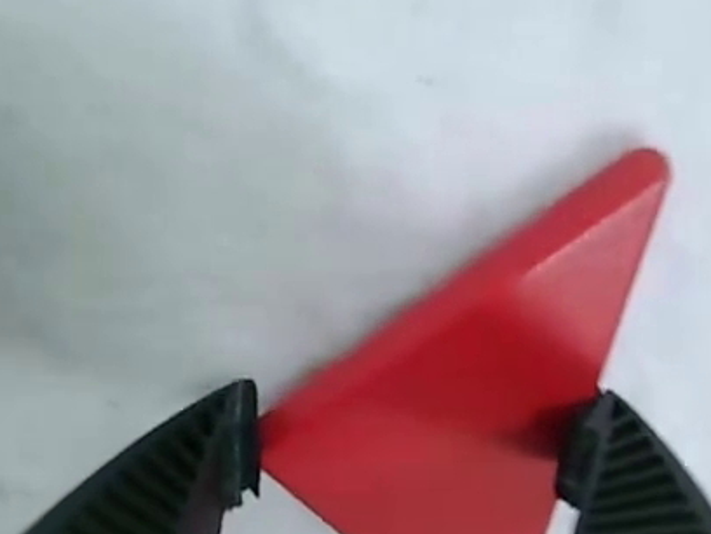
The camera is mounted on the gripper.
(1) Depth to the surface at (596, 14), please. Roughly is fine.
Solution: Looks like 10 cm.
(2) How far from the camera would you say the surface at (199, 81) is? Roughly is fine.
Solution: About 10 cm.
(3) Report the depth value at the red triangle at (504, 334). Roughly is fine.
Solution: The red triangle at (504, 334) sits about 11 cm away.
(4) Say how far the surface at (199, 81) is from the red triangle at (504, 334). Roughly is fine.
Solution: Somewhere around 5 cm.
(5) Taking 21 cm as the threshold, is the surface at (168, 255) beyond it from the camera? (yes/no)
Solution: No.
